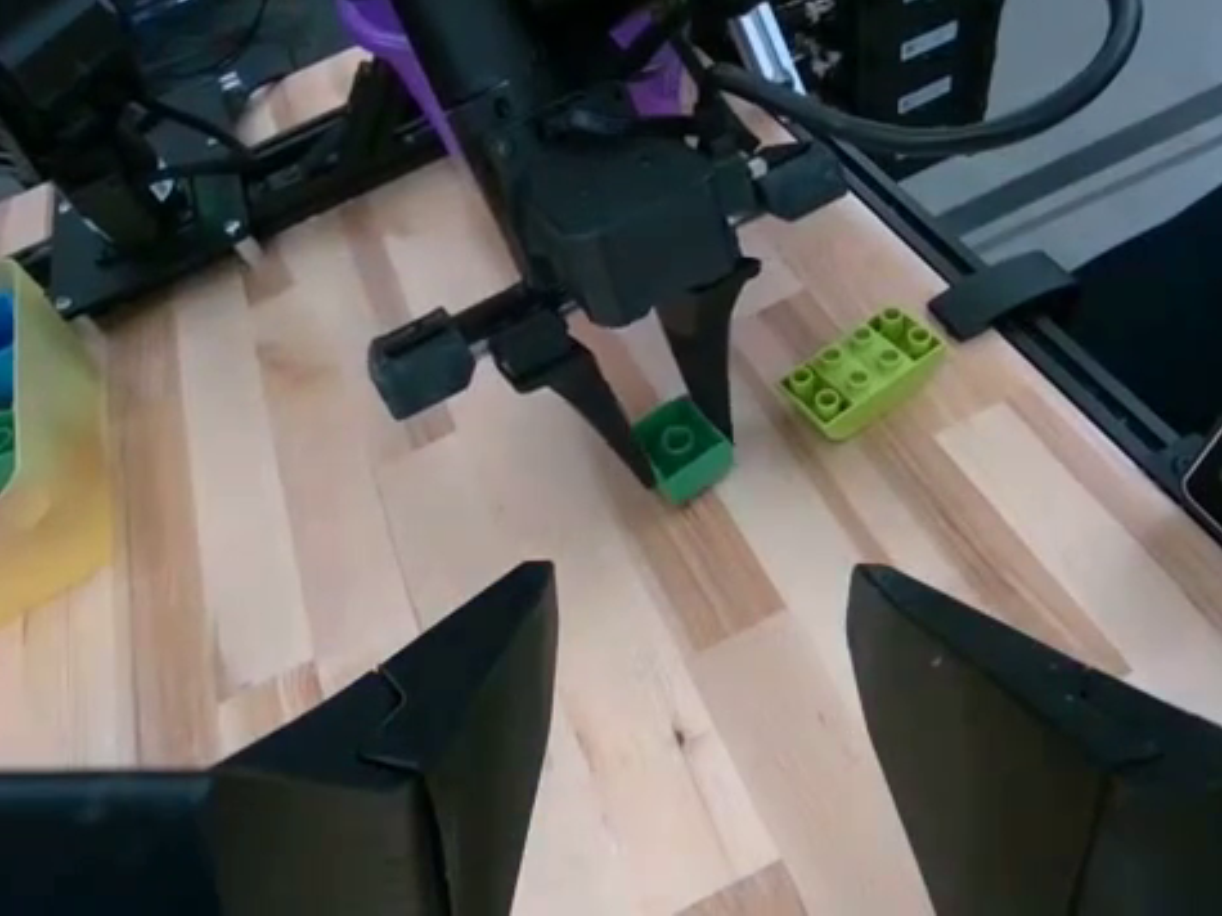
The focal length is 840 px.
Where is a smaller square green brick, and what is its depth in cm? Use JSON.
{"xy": [685, 443], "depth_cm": 34.2}
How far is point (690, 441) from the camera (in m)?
0.335
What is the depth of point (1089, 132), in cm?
159.4
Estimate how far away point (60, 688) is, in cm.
35.9
